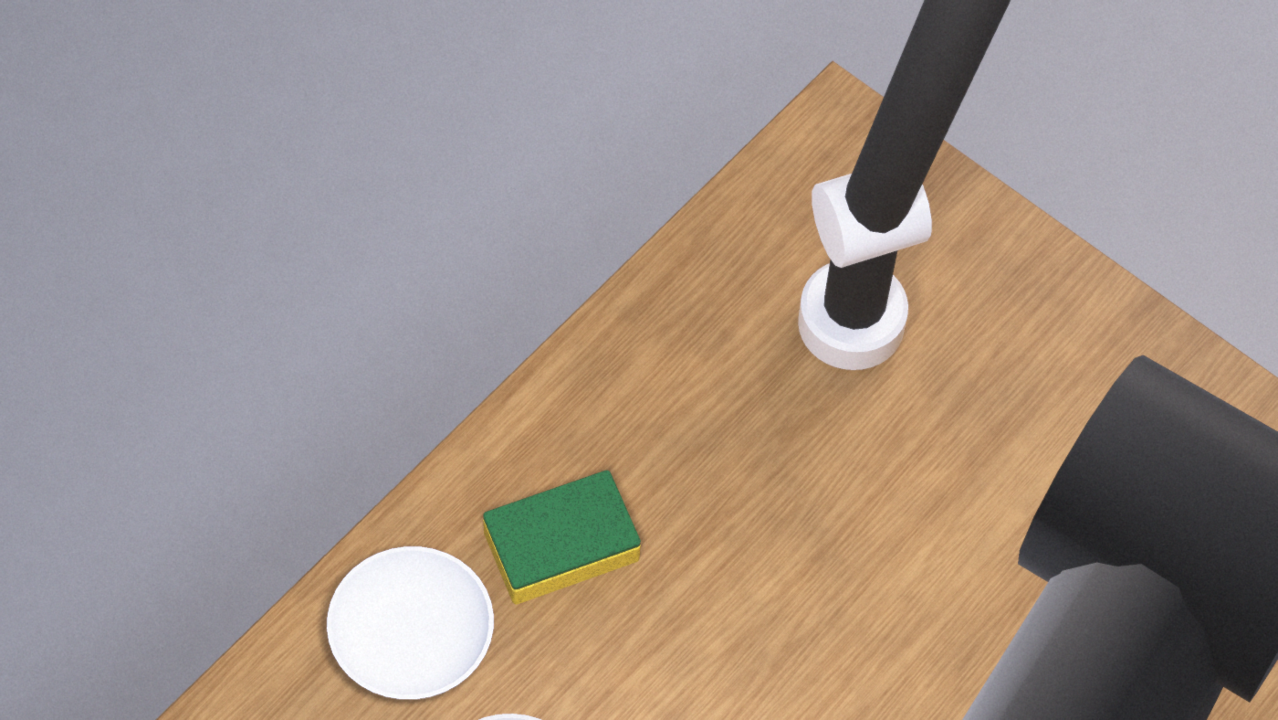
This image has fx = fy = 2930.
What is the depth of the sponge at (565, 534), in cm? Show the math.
Physical size ≈ 10.0 cm
Endpoints: (495, 560), (628, 512)
Size in pixels = √((628 − 495)² + (560 − 512)²) = 141 px
Distance = focal length × physical size ÷ size in pixels = 2930 × 10.0 ÷ 141 = 207.8 cm
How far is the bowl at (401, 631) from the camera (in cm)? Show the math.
Physical size ≈ 11.1 cm
Endpoints: (354, 679), (467, 566)
Size in pixels = √((467 − 354)² + (679 − 566)²) = 160 px
Distance = focal length × physical size ÷ size in pixels = 2930 × 11.1 ÷ 160 = 203.3 cm
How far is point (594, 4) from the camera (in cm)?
315.8
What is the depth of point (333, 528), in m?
2.846
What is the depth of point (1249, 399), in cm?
215.4
